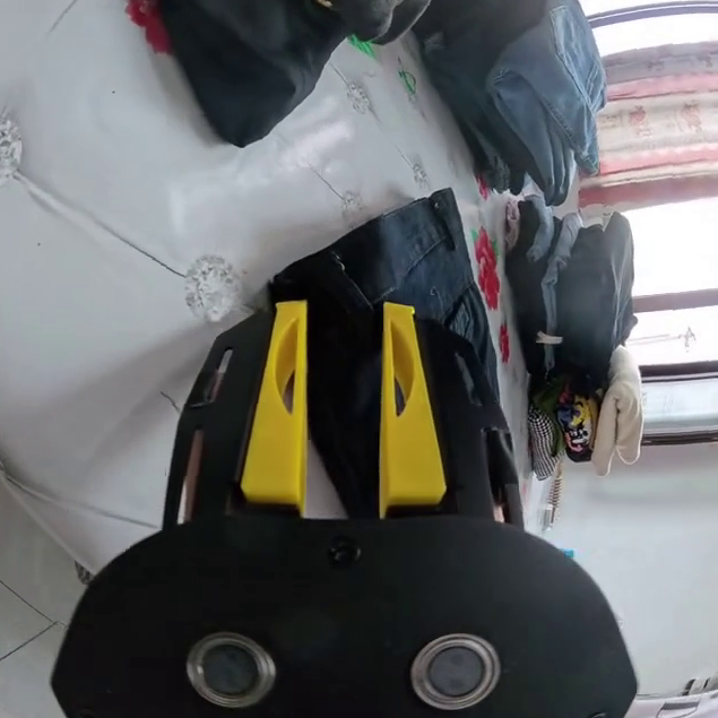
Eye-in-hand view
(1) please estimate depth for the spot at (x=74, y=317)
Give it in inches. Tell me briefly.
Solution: 3.4 in from the camera.
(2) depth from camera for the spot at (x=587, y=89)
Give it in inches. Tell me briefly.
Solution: That's 12.0 in.
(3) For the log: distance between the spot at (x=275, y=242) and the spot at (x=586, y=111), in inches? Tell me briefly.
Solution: roughly 19.7 in
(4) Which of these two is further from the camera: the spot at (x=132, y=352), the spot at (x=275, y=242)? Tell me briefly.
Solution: The spot at (x=275, y=242) is further away.
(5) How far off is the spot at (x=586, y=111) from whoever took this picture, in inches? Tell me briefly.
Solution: Somewhere near 11.8 in.
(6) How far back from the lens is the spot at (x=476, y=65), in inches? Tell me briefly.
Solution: Roughly 11.2 in.
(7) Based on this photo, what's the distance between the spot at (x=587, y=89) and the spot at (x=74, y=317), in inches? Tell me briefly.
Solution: Looks like 25.9 in.
